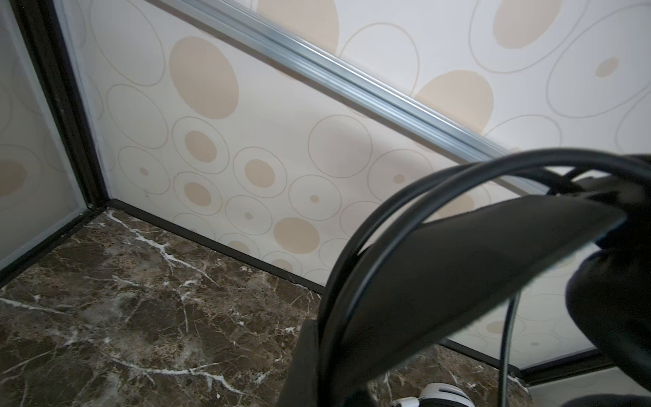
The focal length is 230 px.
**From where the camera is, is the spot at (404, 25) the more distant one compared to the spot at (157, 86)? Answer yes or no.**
no

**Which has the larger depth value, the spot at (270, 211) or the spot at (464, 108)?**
the spot at (270, 211)

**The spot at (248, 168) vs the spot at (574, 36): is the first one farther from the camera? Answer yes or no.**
yes

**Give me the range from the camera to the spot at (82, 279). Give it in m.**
approximately 0.388 m

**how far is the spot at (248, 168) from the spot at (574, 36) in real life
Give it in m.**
approximately 0.457 m

